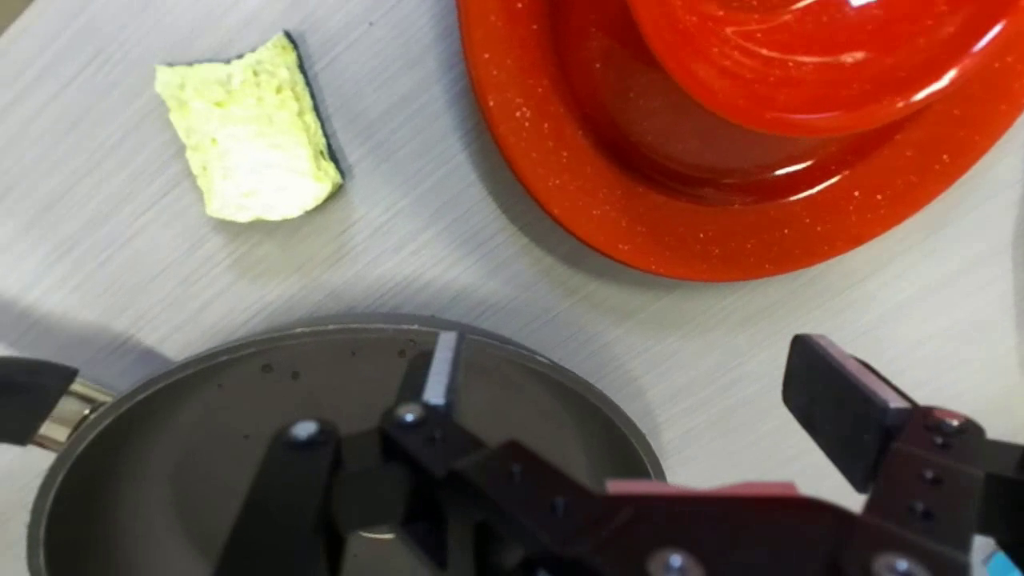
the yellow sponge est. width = 5.3 centimetres
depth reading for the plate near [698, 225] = 27.7 centimetres
